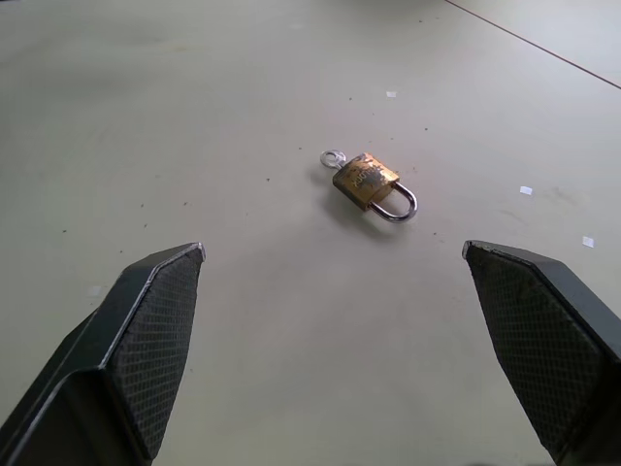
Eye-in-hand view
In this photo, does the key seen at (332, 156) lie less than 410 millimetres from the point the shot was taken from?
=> Yes.
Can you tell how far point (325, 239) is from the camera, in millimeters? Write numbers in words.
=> One hundred eighty-two millimetres.
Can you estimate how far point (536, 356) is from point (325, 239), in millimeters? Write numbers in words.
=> One hundred eighteen millimetres.
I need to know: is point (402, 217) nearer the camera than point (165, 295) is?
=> No.
